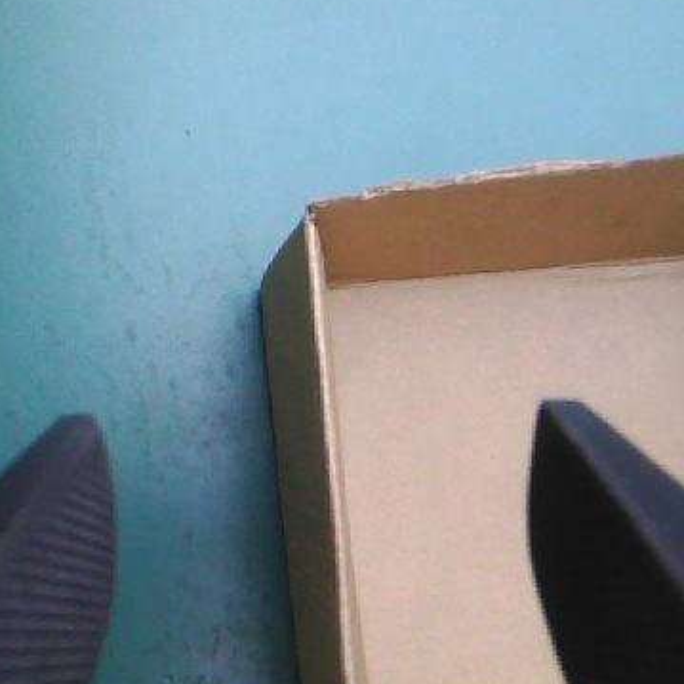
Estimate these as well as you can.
Fingertips to the box at (669, 294), what's the distance? Round it. Reply in plain English.
=> About 11 in straight-line.
